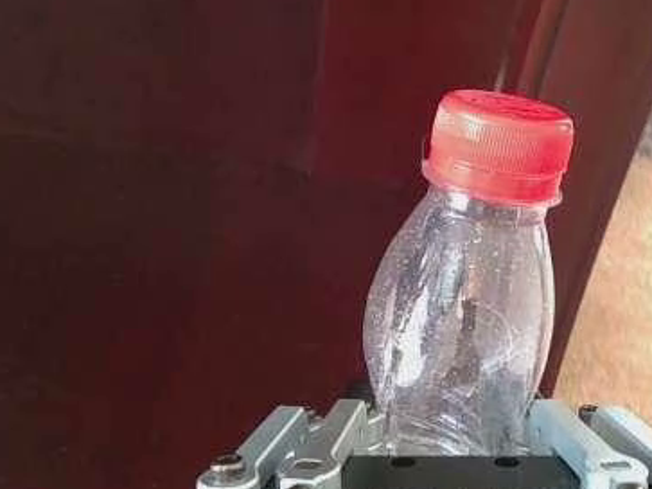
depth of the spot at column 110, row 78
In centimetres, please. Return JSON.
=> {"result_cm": 75.6}
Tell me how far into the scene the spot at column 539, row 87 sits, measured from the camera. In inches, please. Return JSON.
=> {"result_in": 12.6}
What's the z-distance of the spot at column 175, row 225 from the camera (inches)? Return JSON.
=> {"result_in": 28.6}
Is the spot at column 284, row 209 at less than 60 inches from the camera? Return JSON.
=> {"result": true}
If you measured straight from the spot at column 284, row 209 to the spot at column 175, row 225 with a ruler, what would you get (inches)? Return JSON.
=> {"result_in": 4.4}
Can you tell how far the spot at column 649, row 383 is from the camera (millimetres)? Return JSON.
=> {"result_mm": 724}
